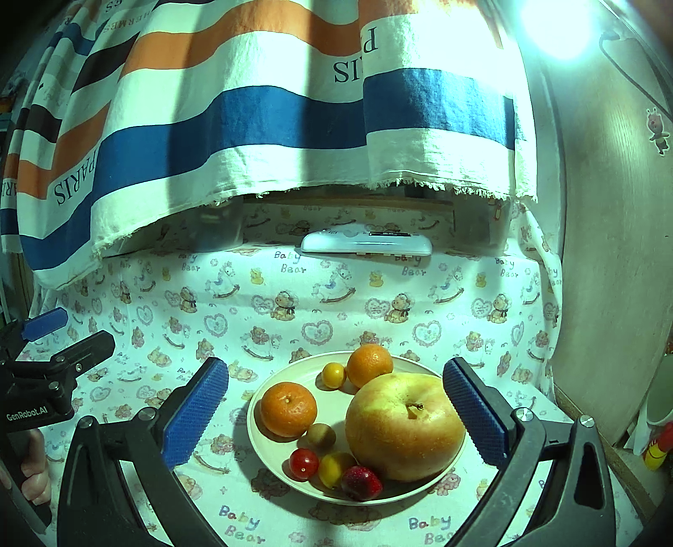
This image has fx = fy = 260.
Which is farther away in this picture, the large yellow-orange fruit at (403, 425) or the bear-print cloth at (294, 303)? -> the bear-print cloth
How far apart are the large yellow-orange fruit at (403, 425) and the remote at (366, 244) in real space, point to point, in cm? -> 18.0 cm
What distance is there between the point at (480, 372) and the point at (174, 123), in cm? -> 46.1 cm
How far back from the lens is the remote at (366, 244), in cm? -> 26.2 cm
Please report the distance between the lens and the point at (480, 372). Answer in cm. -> 26.4 cm
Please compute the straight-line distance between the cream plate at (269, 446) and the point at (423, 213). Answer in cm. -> 37.6 cm
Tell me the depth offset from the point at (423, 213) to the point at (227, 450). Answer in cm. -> -21.0 cm
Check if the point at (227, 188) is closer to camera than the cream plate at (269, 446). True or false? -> false
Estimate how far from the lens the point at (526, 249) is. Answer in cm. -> 30.6 cm
